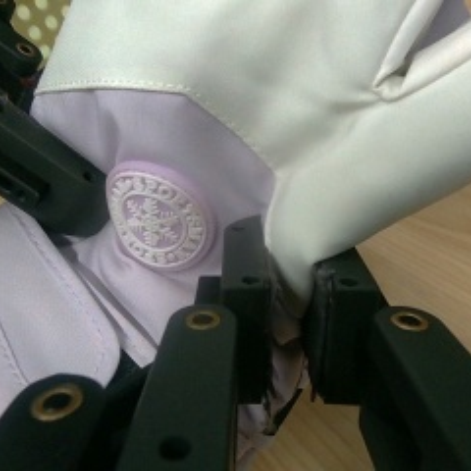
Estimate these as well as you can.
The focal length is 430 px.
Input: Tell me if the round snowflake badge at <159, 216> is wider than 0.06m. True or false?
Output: false
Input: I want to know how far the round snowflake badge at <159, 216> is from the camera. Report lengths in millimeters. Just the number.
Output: 96
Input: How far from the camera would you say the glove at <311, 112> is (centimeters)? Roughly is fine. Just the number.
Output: 8
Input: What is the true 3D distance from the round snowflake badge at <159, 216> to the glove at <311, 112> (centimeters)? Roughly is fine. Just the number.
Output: 4
